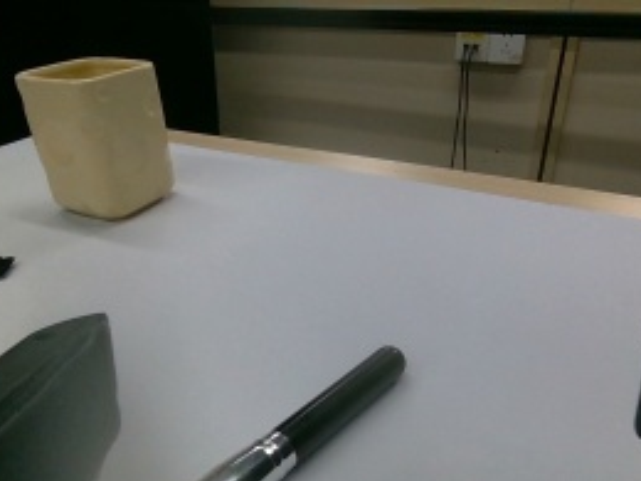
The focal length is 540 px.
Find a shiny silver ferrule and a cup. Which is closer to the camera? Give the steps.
Shiny silver ferrule: at (242, 479), depth ~ 19.4 cm
Cup: at (89, 94), depth ~ 37.2 cm
Compare the depths: 19.4 < 37.2
Closer to the camera: shiny silver ferrule
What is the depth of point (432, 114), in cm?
149.4
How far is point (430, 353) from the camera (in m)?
0.275
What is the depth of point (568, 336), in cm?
28.2
